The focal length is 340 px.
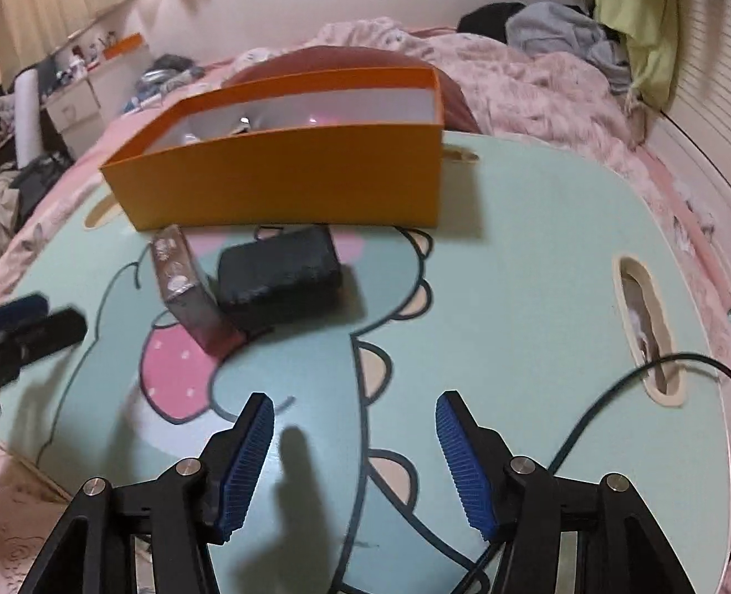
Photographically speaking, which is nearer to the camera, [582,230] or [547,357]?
[547,357]

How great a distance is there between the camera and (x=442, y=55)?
0.73m

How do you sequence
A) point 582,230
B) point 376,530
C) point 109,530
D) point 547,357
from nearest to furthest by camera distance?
point 109,530
point 376,530
point 547,357
point 582,230

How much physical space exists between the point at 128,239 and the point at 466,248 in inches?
10.06

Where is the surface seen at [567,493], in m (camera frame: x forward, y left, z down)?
(0.064, -0.051, 0.048)

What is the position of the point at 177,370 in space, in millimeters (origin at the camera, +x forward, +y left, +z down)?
(149, 94, 36)

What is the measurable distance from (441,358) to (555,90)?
0.75 m

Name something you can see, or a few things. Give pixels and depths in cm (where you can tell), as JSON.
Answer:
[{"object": "black cable", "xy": [589, 416]}, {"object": "black case", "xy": [280, 269], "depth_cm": 14.8}, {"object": "box", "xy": [289, 178], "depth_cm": 18.0}, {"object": "table", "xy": [521, 277], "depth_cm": 17.0}, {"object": "packet", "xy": [189, 288], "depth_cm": 12.8}]

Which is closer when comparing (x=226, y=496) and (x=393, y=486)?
(x=226, y=496)

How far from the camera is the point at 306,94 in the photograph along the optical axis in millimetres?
249

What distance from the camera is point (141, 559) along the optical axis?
85 millimetres

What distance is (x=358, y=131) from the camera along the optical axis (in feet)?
0.50

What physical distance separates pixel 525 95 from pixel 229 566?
27.10 inches

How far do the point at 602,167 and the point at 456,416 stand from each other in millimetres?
289

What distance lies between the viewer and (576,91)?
0.56 metres

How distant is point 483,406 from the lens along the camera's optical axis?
0.424 ft

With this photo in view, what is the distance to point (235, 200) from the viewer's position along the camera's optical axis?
0.20 meters

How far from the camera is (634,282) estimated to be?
16.9 cm
